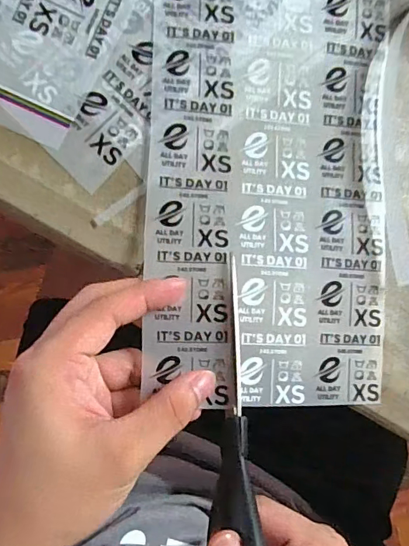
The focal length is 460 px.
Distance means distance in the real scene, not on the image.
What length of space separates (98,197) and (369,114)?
159 millimetres

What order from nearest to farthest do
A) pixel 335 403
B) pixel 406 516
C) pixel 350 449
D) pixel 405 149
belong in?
pixel 335 403
pixel 405 149
pixel 350 449
pixel 406 516

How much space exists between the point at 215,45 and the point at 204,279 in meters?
0.13

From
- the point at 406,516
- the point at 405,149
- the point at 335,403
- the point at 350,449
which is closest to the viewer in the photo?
the point at 335,403

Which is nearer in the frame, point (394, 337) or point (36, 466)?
point (36, 466)

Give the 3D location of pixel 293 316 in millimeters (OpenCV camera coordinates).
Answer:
(48, 24, 242)

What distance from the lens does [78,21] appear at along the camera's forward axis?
0.854ft

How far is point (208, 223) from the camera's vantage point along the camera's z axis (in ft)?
0.81

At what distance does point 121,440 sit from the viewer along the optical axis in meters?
0.19

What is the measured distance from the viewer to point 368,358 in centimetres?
24.9

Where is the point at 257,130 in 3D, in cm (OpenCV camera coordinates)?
(3.0, -7.6, 26.0)

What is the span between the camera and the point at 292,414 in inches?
16.32

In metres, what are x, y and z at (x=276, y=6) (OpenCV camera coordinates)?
(0.041, -0.145, 0.269)

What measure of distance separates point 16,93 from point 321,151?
0.16m

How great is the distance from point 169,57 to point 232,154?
61mm

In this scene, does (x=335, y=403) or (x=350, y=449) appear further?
(x=350, y=449)

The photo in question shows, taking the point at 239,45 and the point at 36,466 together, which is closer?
the point at 36,466

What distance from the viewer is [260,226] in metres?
0.25

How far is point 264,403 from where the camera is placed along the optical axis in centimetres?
23.6

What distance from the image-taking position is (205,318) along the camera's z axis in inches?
9.21

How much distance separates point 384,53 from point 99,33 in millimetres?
159

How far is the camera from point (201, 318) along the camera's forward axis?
0.23m

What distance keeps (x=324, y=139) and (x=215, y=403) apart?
15.8 cm
